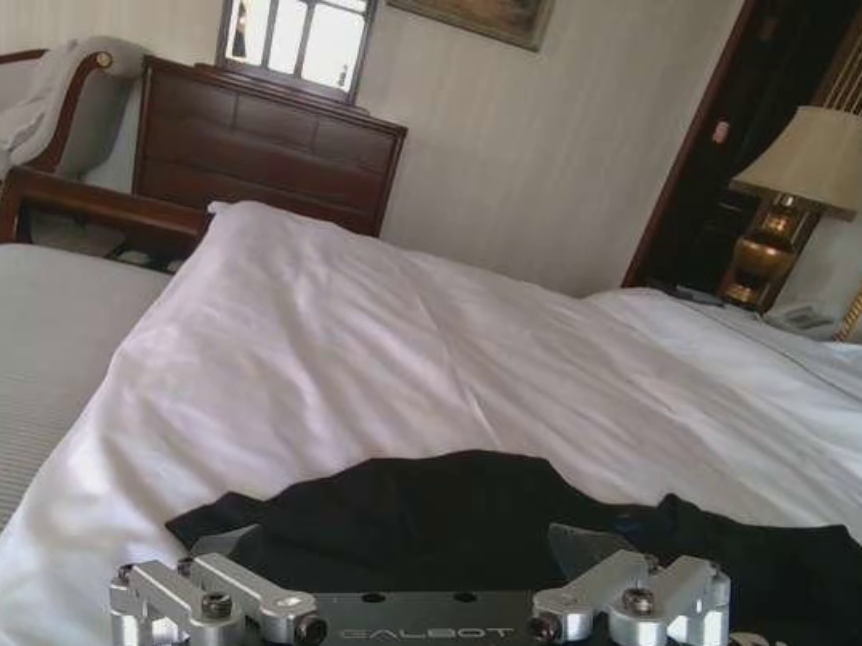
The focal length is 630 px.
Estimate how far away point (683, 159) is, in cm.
340.2
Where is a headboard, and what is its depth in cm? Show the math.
Location: (229, 137)
Edges: (140, 123), (391, 179)
Apparent span = √((391 - 140)² + (179 - 123)²) = 257 px
Real span ≈ 113.5 cm
Distance = focal length × real span / apparent span = 630 × 113.5 / 257 = 278.2 cm
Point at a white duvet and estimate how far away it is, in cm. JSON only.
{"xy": [308, 348], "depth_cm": 80.0}
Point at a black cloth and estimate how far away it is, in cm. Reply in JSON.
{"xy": [457, 521], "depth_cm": 52.8}
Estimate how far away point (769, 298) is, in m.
2.498
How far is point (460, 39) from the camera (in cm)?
314.6
